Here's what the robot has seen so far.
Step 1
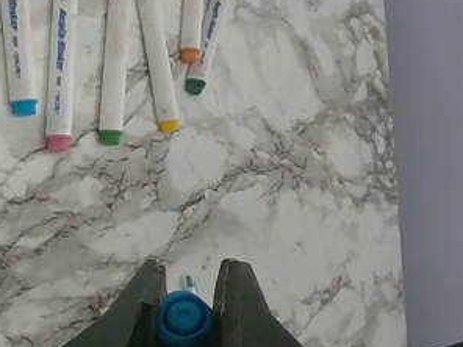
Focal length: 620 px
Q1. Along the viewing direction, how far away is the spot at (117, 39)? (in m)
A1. approximately 0.35 m

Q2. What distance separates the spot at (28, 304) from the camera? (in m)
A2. approximately 0.30 m

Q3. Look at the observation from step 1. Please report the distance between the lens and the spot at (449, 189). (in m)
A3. approximately 0.73 m

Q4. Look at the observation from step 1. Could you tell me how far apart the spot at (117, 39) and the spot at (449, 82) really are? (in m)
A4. approximately 0.50 m

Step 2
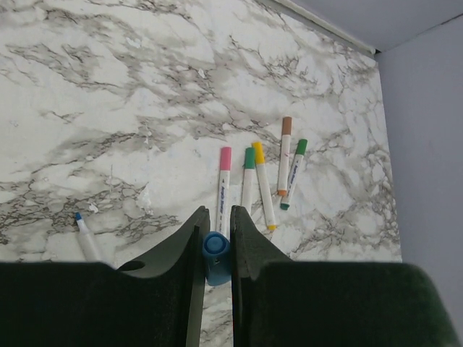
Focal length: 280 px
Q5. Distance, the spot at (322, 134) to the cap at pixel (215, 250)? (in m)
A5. approximately 0.43 m

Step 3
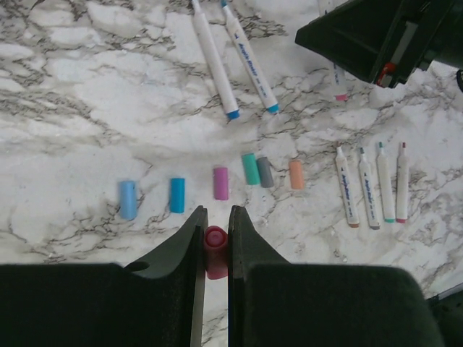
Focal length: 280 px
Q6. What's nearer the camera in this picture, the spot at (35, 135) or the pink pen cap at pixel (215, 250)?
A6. the pink pen cap at pixel (215, 250)

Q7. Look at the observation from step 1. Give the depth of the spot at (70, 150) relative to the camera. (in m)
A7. approximately 0.33 m

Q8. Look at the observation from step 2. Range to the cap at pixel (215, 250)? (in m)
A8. approximately 0.12 m

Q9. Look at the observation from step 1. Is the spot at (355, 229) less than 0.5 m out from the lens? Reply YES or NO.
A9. NO

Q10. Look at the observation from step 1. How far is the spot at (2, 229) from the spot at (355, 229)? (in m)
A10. approximately 0.41 m

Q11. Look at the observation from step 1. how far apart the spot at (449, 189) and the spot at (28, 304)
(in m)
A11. approximately 0.57 m

